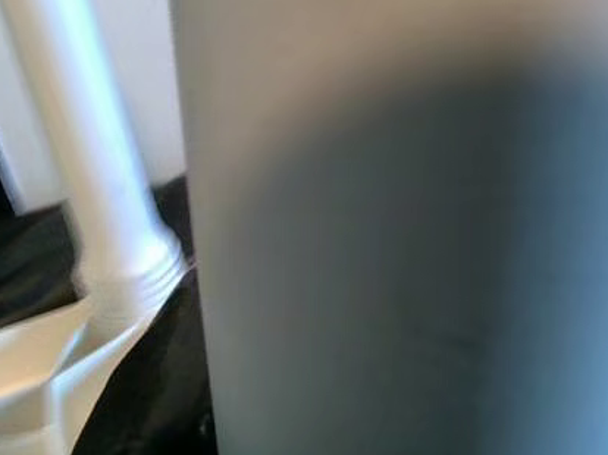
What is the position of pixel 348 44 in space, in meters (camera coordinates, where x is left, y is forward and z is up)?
(-0.004, 0.048, 0.015)

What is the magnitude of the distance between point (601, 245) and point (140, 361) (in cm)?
4.8

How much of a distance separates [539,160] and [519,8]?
0.041ft

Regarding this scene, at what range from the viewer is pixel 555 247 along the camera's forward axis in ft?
0.167

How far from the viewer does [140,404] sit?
0.205ft

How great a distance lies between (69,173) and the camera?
24.3 centimetres

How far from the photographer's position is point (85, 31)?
22.5 cm

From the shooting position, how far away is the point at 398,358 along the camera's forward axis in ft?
0.184

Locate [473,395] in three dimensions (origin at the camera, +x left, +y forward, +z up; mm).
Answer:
(-16, 57, -16)

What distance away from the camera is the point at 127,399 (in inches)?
2.49

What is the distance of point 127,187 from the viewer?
254 millimetres

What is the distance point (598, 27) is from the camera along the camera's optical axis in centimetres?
4.4

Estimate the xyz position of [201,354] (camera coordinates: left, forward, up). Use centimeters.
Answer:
(1.1, 6.6, -1.4)

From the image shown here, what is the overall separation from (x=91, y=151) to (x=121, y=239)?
0.133 feet

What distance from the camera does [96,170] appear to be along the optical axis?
0.800ft
